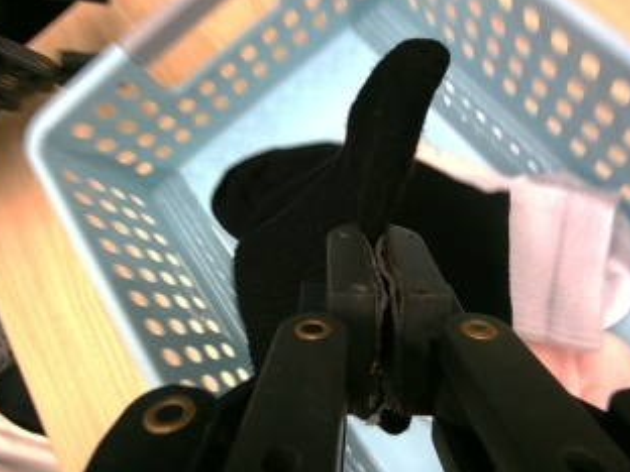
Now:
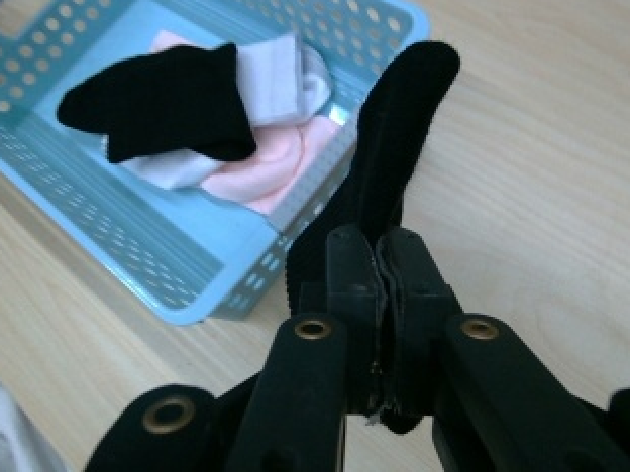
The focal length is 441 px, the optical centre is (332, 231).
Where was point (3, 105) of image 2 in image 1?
[144, 168]
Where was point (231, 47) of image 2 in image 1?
[502, 196]
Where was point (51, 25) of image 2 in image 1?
[226, 71]
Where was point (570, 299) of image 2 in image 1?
out of view
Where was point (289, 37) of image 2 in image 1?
[604, 202]
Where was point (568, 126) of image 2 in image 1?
out of view
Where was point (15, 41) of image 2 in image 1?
[177, 94]
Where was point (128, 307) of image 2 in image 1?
out of view
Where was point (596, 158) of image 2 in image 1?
out of view
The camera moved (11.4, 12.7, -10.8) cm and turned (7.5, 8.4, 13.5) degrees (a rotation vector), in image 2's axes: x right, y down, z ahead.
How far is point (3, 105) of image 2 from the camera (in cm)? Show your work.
In image 1: (144, 168)
Lens distortion: small
With the camera's turn undone = (144, 168) rotated by (-7.5, -8.4, -13.5) degrees = (60, 280)
Disparity in y = 280 - 105 = 175 px
Pixels from centre = 280 - 231 = 49 px
Depth = (focal length * move down - pixels from centre * move ahead) / disparity = (441 * 12.7 - 49 * (-10.8)) / 175 = (5600.7 - (-529.2)) / 175 = 6129.9 / 175 = 35.0 cm
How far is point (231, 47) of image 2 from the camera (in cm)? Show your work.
In image 1: (502, 196)
Lens distortion: small
With the camera's turn undone = (502, 196) rotated by (-7.5, -8.4, -13.5) degrees = (425, 224)
Disparity in x = 425 - 231 = 194 px
Pixels from centre = 425 - 332 = 93 px
Depth = (focal length * move right - pixels from centre * move ahead) / disparity = (441 * 11.4 - 93 * (-10.8)) / 194 = (5027.4 - (-1004.4)) / 194 = 6031.8 / 194 = 31.1 cm
